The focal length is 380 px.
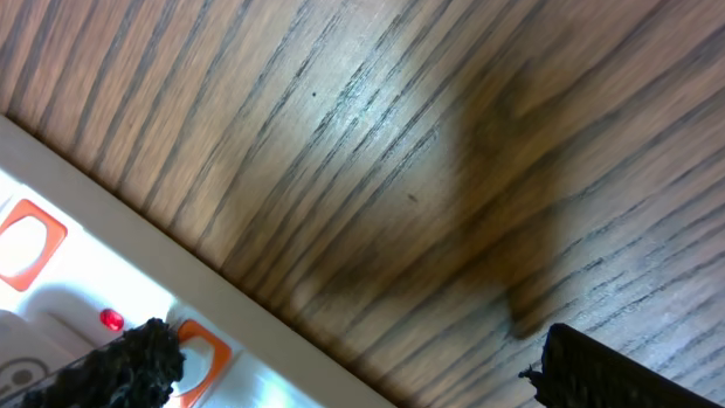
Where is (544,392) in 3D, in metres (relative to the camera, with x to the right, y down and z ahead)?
(0.046, 0.048, 0.095)

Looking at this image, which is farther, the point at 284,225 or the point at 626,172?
the point at 284,225

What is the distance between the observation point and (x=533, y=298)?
100 millimetres

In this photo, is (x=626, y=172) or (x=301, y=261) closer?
(x=626, y=172)

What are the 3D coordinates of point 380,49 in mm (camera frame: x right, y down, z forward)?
(4, -36, 89)

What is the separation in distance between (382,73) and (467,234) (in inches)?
1.80

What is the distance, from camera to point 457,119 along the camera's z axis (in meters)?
0.090

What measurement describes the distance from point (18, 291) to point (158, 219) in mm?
38

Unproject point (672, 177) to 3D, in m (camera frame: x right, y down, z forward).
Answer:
(0.070, -0.006, 0.085)

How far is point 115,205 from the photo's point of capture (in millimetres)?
112

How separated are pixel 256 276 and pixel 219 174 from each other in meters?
0.033

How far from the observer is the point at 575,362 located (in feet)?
0.267

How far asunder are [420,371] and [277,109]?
0.086m

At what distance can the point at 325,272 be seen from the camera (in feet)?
0.362

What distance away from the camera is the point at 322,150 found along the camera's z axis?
0.099m

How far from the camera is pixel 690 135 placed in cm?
8.2

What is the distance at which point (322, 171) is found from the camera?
3.97 inches

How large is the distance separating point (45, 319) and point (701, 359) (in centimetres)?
16.7

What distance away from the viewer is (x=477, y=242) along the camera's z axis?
0.323ft

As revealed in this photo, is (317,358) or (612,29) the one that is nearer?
(612,29)

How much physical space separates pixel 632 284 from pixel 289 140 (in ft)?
0.309
